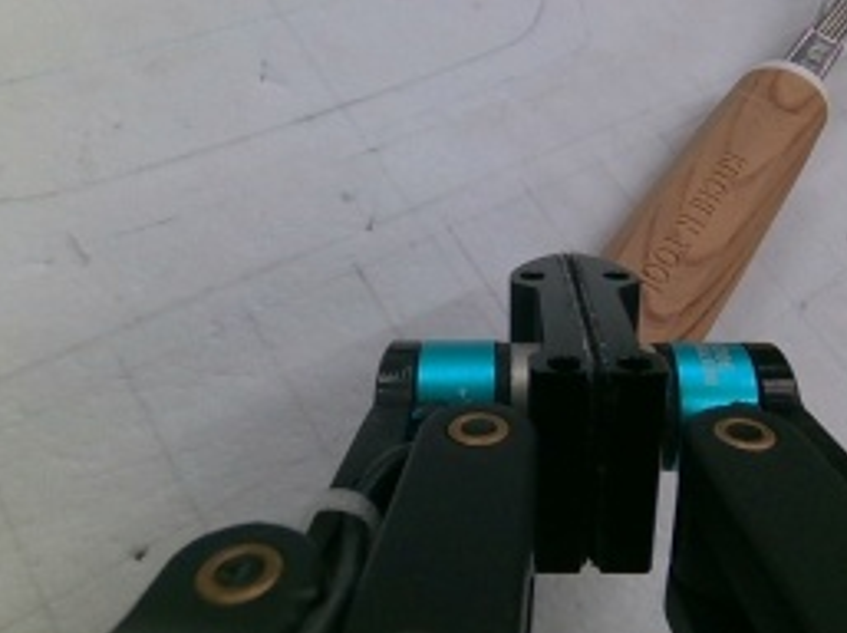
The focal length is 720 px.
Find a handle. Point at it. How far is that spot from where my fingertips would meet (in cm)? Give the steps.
Where the fingertips would meet: pixel (562, 333), depth: about 11.4 cm
Handle: pixel (693, 232), depth: about 12.5 cm
Ahead = object depth - fingertip depth = 12.5 - 11.4 = 1.1 cm
Right of the fingertips: about 2.4 cm
Down from the fingertips: about -1.7 cm
Straight-line distance = sqrt(ahead^2 + right^2 + down^2) = sqrt(1.1^2 + 2.4^2 + (-1.7)^2) = 3.1 cm
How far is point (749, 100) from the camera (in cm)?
14.8
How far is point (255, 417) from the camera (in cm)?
10.7
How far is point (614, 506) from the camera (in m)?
0.074
